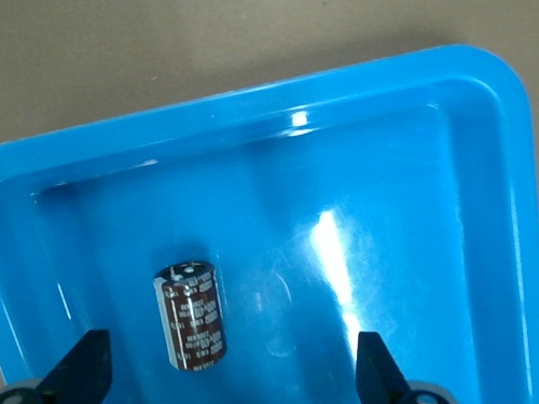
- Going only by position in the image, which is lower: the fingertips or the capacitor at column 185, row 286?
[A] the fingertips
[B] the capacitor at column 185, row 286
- A
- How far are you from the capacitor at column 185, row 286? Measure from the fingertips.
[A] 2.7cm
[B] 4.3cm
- B
